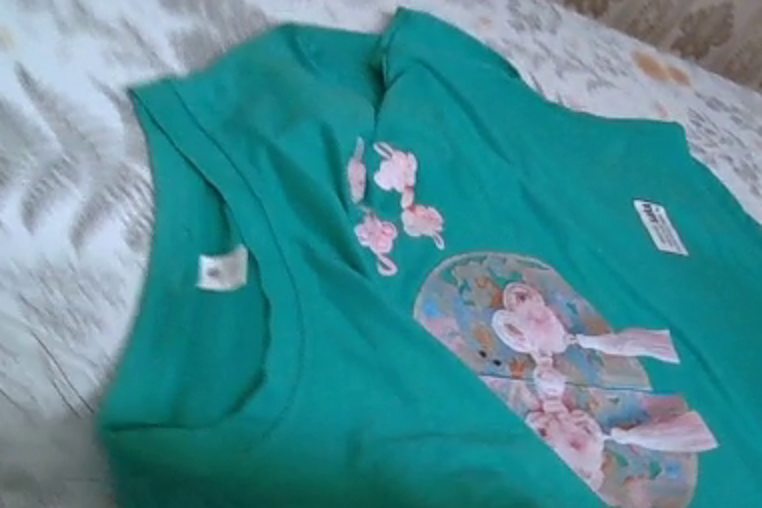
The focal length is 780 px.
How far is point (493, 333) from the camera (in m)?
0.398
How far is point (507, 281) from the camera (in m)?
0.427
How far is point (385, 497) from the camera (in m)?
0.305
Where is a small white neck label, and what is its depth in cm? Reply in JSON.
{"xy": [221, 269], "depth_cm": 33.1}
